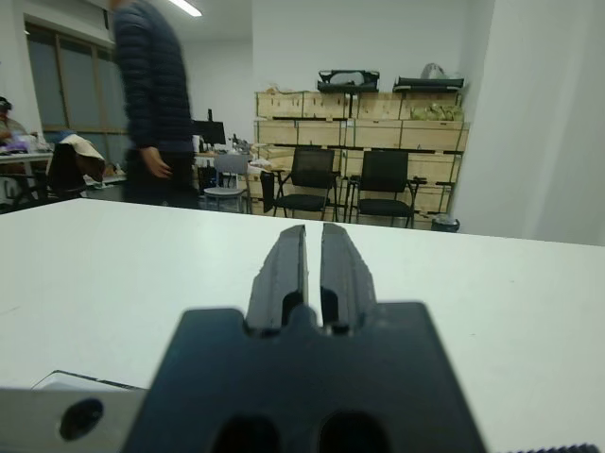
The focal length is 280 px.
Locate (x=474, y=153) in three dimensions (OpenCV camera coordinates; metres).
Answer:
(1.323, -0.728, 2.289)

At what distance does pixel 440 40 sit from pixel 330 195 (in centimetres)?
179.8

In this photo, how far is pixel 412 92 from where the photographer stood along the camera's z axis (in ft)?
8.51

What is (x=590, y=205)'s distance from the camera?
181.6 cm

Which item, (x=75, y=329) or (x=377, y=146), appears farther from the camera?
(x=377, y=146)

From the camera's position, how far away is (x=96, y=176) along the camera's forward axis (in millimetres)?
1980

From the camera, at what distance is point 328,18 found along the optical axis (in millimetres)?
2845

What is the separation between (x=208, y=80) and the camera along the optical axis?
427.3cm

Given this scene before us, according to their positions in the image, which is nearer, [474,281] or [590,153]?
[474,281]

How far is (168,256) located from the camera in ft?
1.43

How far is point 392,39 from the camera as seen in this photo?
2.73 meters

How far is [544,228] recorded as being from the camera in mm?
2172

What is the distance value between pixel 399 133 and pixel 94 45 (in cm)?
444.9

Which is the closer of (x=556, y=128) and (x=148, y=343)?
(x=148, y=343)

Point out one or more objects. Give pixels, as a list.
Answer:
- dark jacket (156, 104)

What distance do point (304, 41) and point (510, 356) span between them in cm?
351.9

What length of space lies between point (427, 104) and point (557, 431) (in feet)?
9.53

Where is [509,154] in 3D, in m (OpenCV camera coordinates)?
(1.545, -0.693, 2.192)
